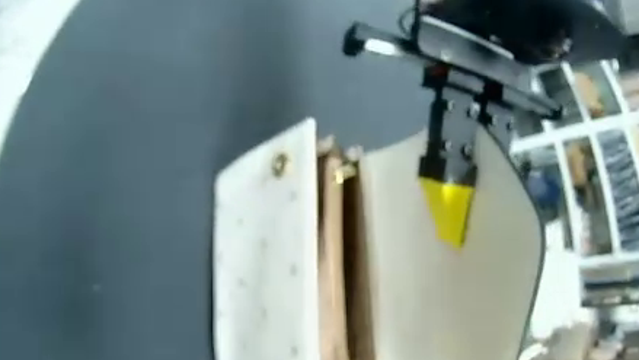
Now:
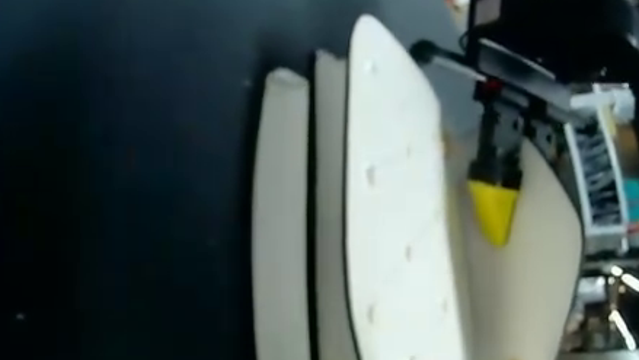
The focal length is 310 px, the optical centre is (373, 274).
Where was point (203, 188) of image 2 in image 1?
[177, 241]
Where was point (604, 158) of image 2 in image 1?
[633, 181]
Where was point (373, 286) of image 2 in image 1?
[236, 288]
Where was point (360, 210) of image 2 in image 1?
[231, 254]
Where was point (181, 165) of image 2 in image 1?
[167, 231]
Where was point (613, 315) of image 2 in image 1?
out of view
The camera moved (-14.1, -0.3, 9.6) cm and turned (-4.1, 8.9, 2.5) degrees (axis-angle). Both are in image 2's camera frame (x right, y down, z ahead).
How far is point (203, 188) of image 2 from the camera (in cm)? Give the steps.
Same point in image 1: (177, 241)
Lens distortion: too large to triangulate
Estimated depth ≈ 10.3 cm
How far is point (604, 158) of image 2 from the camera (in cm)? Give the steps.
Same point in image 1: (633, 181)
Lens distortion: too large to triangulate
Estimated depth ≈ 195.9 cm
